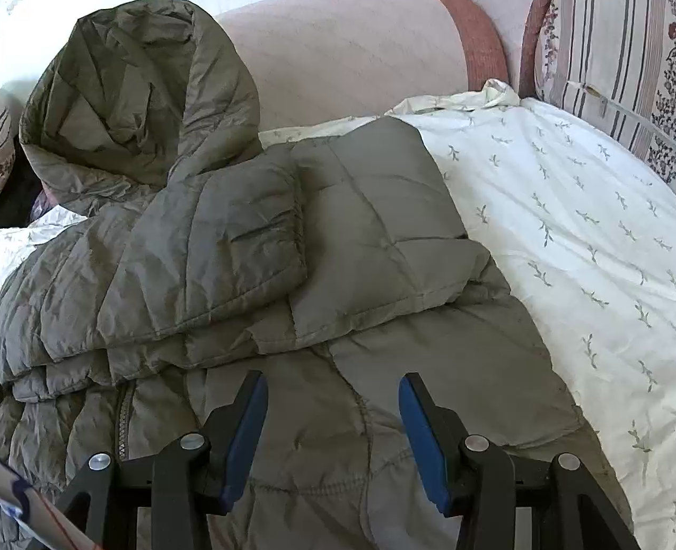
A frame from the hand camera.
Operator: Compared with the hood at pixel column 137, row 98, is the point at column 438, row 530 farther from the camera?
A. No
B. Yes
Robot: A. No
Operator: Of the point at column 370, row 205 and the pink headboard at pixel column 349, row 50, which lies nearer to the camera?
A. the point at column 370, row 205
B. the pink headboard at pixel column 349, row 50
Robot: A. the point at column 370, row 205
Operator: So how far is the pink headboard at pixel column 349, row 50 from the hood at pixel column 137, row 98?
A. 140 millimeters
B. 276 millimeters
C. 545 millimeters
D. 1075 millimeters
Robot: B. 276 millimeters
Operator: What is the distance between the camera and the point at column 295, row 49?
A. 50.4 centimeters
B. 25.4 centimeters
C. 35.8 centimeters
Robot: C. 35.8 centimeters
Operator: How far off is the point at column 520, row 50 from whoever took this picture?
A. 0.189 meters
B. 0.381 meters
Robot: B. 0.381 meters
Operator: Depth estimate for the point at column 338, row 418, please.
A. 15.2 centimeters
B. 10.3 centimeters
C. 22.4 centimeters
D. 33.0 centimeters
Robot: A. 15.2 centimeters
